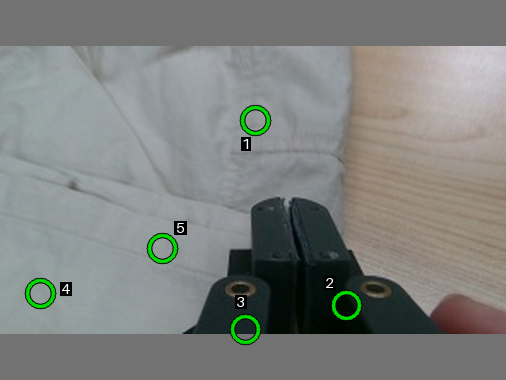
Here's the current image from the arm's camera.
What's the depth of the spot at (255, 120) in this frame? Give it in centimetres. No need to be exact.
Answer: 17 centimeters
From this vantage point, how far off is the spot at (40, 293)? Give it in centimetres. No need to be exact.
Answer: 13 centimeters
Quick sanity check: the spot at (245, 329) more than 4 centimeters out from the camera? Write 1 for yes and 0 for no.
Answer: 1
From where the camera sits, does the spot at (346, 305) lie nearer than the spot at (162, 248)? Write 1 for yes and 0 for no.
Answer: 1
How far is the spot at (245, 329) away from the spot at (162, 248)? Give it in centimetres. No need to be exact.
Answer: 8 centimeters
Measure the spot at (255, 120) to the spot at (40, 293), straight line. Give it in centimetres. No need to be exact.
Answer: 11 centimeters
